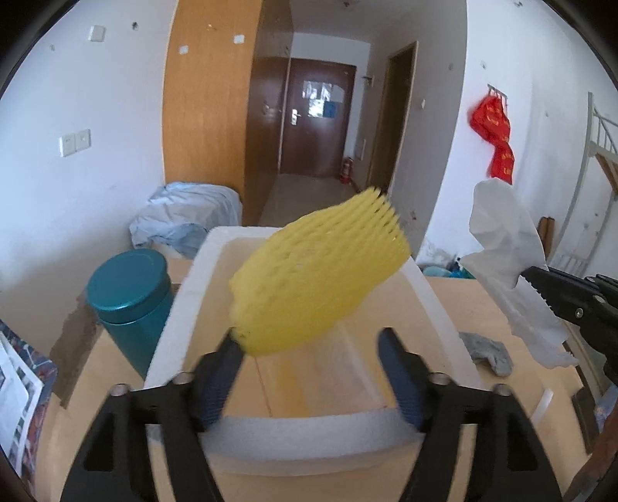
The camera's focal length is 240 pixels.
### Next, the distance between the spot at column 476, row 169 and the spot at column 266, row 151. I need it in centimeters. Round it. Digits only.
186

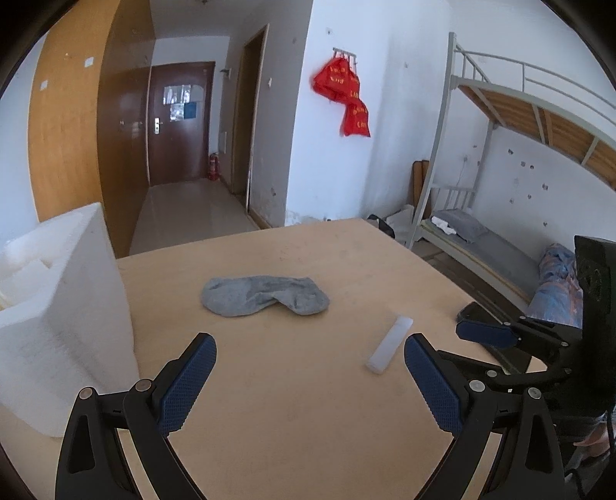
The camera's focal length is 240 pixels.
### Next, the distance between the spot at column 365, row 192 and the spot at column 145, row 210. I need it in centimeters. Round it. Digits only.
243

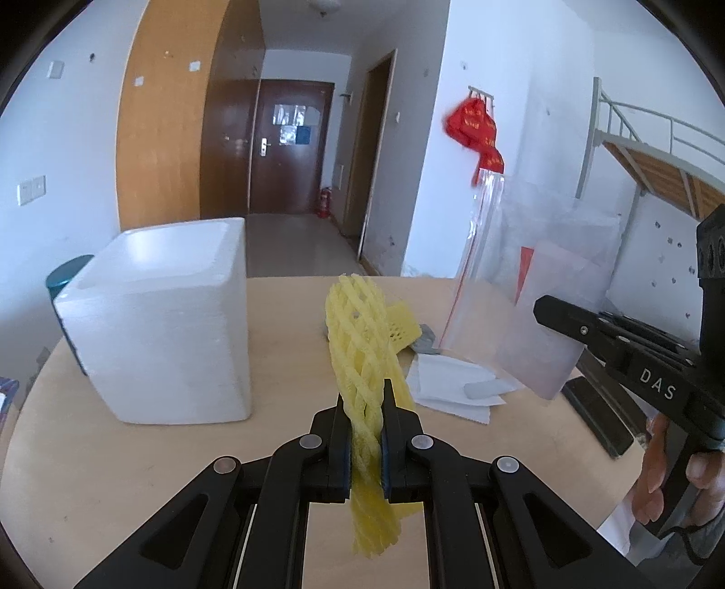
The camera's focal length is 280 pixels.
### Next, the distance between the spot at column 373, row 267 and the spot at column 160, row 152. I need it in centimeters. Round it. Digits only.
178

